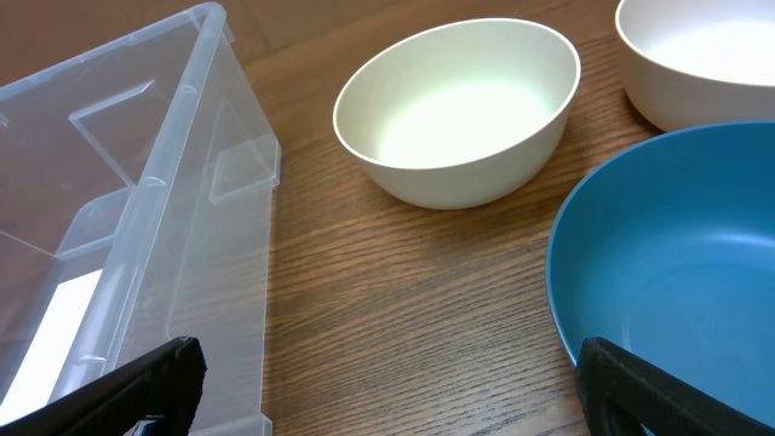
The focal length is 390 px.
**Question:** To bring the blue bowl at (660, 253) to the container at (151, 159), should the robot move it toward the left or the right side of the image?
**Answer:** left

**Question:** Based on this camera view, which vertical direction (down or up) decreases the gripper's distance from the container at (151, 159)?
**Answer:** up

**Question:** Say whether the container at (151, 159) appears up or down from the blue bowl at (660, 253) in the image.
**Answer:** up

